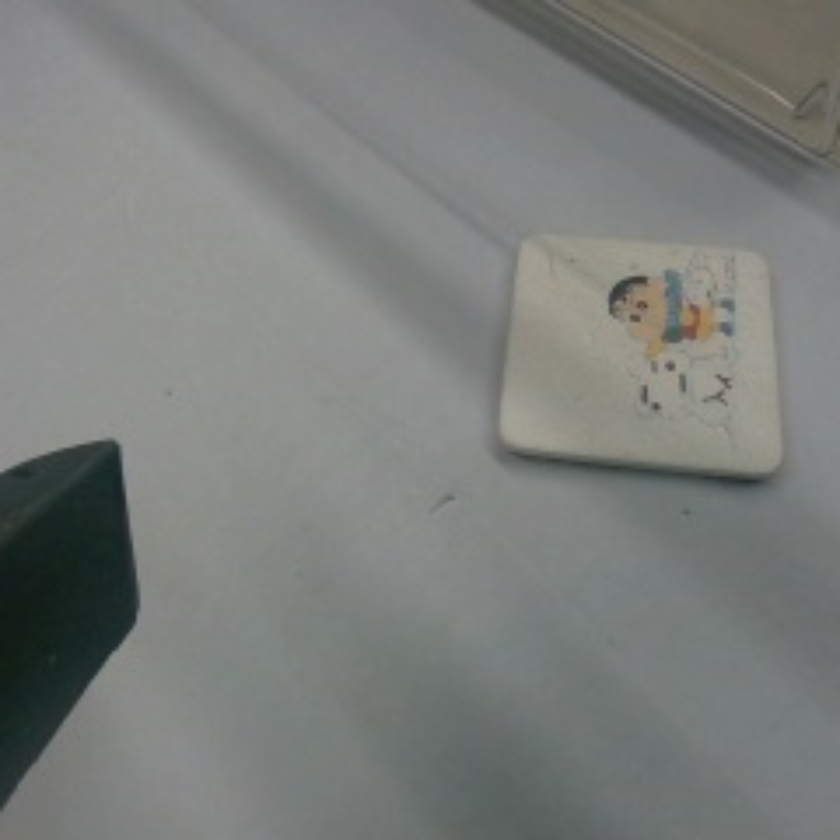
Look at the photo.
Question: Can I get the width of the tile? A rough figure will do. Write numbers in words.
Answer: six centimetres

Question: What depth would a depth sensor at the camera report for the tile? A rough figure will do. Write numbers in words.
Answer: seventeen centimetres

